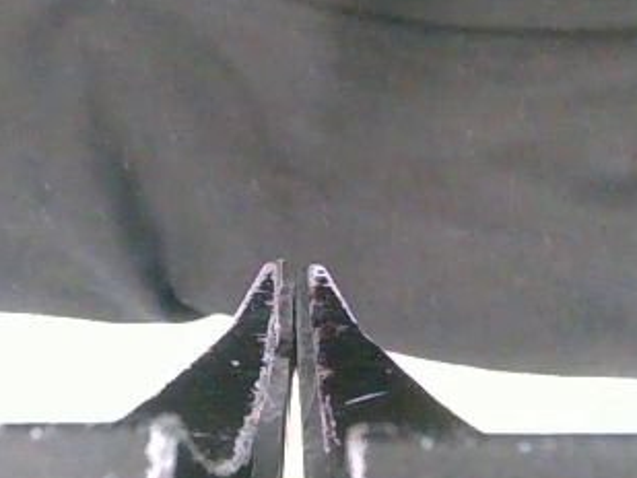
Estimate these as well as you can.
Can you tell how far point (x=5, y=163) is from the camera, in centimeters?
21.3
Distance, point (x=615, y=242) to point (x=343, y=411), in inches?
5.3
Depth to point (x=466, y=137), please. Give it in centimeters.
18.8
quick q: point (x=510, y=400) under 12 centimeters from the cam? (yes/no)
no
